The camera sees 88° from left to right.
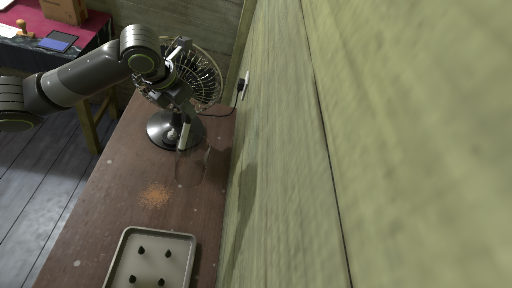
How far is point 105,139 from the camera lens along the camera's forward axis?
182.1 centimetres

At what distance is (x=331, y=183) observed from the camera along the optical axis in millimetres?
217

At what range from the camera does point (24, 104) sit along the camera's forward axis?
0.503 metres

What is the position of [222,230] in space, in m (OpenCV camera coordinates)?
(-0.106, 0.273, 0.844)

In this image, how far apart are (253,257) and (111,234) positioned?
19.96 inches

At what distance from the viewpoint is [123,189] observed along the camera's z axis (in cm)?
81.3

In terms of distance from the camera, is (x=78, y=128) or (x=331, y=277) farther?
(x=78, y=128)

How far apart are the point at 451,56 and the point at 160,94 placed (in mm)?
525

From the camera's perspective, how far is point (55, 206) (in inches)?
58.04

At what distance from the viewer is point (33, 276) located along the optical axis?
1.258 metres

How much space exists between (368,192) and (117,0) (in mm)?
1683

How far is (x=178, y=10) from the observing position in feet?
4.743

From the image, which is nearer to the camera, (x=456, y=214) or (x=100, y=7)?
(x=456, y=214)

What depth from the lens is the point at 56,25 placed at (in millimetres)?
1265

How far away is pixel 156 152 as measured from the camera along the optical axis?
92.7cm

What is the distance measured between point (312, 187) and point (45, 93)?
52.1 centimetres

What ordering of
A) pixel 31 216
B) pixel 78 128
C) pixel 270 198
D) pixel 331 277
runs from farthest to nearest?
pixel 78 128 → pixel 31 216 → pixel 270 198 → pixel 331 277

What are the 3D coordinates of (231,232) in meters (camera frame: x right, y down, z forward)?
(-0.060, 0.218, 0.660)

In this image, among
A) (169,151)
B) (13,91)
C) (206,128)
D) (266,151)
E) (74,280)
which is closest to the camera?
(266,151)

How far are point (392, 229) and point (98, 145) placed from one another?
189.0 cm

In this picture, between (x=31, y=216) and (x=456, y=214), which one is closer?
(x=456, y=214)

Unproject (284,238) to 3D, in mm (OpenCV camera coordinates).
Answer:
(31, 104, 294)

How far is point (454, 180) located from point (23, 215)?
6.140 feet
